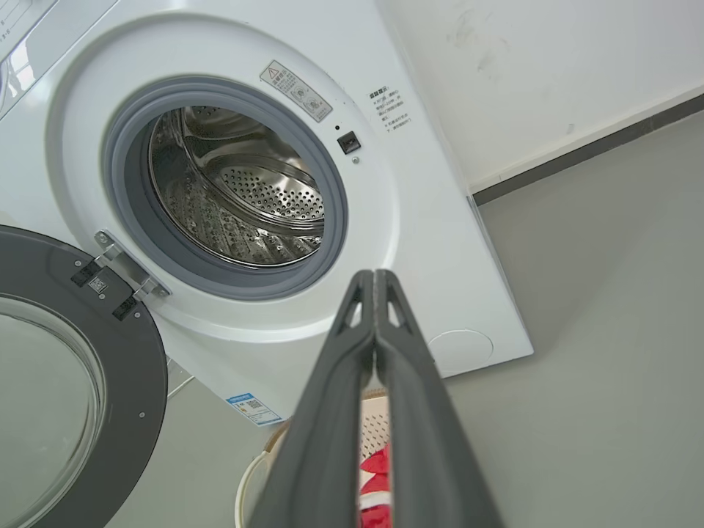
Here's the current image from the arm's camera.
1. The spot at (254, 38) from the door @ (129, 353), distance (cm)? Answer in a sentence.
Going straight from the spot at (254, 38) to the door @ (129, 353) covers 47.9 cm.
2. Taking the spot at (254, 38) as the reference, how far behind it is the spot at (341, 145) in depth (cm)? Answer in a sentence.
Behind the spot at (254, 38), at a greater camera distance, sits the spot at (341, 145), by 6.0 cm.
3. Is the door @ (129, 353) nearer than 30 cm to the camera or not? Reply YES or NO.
NO.
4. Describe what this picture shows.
A gripper points toward a white front-loading washing machine with its round door open, and a basket holding something red and white sits on the grey floor near it.
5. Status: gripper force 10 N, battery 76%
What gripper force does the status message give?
10 N
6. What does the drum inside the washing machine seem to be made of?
Shiny metal
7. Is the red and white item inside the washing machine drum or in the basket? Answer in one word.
Basket
